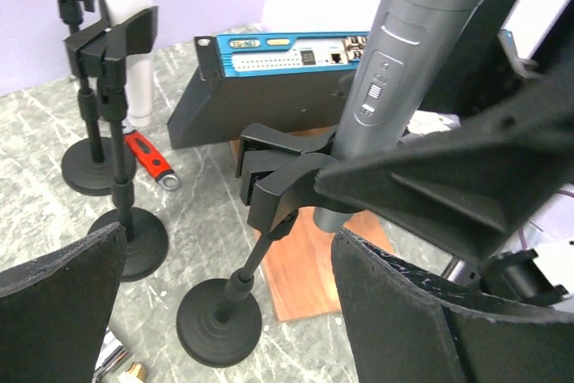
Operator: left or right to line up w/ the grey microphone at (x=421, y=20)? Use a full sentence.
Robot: To center on the grey microphone at (x=421, y=20), the arm must translate right.
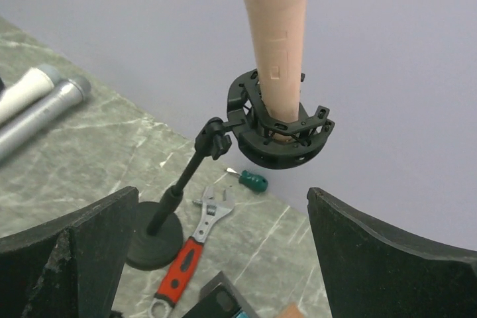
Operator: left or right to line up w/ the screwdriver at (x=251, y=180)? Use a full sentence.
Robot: To center on the screwdriver at (x=251, y=180), the arm must translate right.
